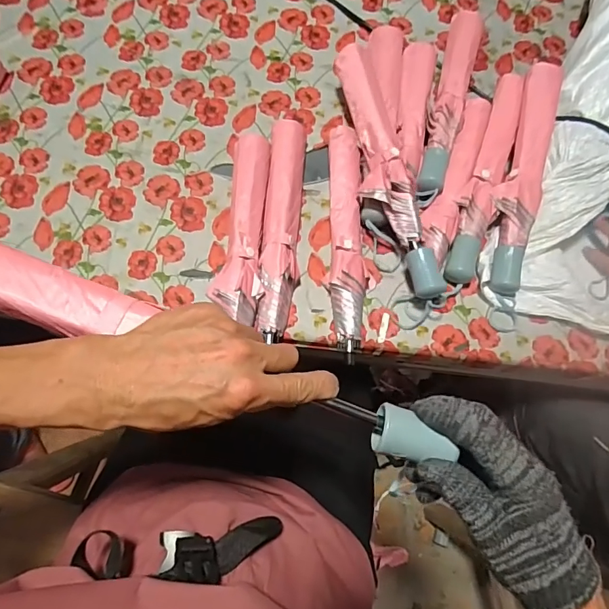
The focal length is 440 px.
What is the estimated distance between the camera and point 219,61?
0.723 meters

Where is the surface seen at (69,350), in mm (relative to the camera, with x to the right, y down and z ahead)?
(-147, 29, 278)

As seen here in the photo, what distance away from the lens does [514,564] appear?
0.284 meters

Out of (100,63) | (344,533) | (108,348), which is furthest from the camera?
(100,63)

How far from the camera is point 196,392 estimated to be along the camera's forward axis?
27.2 centimetres

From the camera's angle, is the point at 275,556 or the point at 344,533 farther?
the point at 344,533

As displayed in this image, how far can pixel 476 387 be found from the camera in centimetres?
127.8

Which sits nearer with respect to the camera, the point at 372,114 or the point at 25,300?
the point at 25,300

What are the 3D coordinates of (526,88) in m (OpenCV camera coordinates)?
(0.324, -0.315, 0.649)

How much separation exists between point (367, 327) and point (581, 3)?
2.417 feet

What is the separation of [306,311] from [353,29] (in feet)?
1.695

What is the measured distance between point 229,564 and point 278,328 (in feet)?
0.855

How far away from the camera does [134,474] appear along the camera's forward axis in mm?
499

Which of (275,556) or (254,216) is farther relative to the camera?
(254,216)

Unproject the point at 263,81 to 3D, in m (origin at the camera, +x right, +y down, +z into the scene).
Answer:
(-0.066, -0.359, 0.714)

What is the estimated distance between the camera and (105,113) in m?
0.676

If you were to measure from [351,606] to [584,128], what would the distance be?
2.168 feet

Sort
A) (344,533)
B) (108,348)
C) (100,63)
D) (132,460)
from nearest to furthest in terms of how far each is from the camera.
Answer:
(108,348)
(344,533)
(132,460)
(100,63)

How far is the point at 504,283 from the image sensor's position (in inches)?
23.05

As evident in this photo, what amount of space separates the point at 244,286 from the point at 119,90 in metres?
0.406

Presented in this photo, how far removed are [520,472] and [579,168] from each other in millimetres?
492

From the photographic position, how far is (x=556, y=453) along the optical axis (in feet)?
2.315

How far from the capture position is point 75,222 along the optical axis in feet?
2.008
